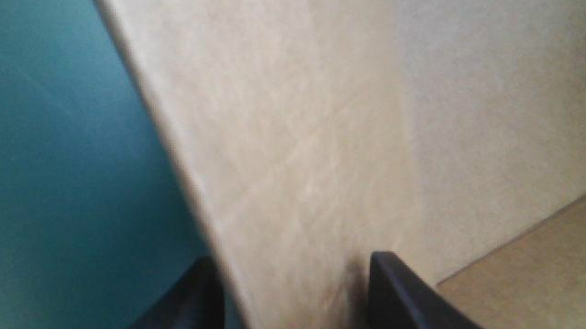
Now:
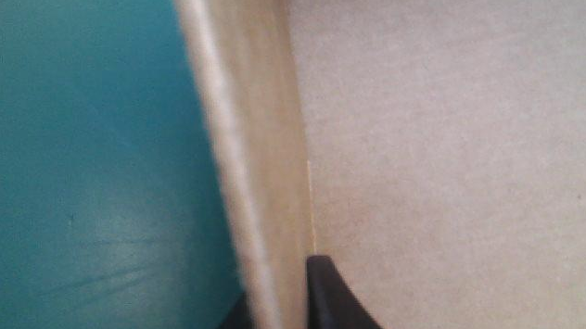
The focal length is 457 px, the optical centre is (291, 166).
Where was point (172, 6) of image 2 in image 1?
[76, 13]
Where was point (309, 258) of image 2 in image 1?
on the gripper
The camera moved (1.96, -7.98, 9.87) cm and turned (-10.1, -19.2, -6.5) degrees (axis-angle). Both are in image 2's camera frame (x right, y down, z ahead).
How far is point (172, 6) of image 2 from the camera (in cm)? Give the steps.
In image 1: (76, 13)
Lens distortion: small
Corrected for the turn = (76, 13) rotated by (10.1, 19.2, 6.5) degrees = (256, -80)
Parallax in y = -80 − 6 = -86 px
Pixels from centre = -80 − 166 = -246 px
Depth = (focal length × move down − pixels from centre × move ahead) / parallax = (457 × (-7.98) − (-246) × 9.87) / (-86) = (-3646.86 − (-2428.02)) / (-86) = -1218.84 / (-86) = 14.2 cm
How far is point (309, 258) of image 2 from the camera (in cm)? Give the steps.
In image 1: it moves with the camera, so can't triangulate
Depth ≈ 11.4 cm
